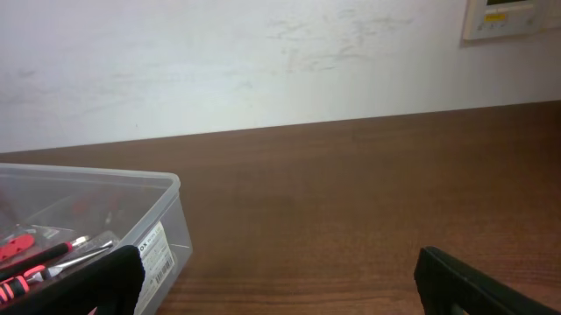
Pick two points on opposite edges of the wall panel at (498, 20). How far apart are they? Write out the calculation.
Real size ≈ 13.3 cm
Endpoints: (464, 20), (543, 20)
Apparent size = 543 - 464 = 79 px
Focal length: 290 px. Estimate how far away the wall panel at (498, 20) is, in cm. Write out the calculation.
Depth = focal length · real size / apparent size = 290 · 13.3 / 79 = 48.8 cm
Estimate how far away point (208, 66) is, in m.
0.56
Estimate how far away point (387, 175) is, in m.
0.42
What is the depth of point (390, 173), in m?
0.42
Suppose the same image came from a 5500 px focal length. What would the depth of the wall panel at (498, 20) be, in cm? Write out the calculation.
Depth = focal length · real size / apparent size = 5500 · 13.3 / 79 = 925.9 cm
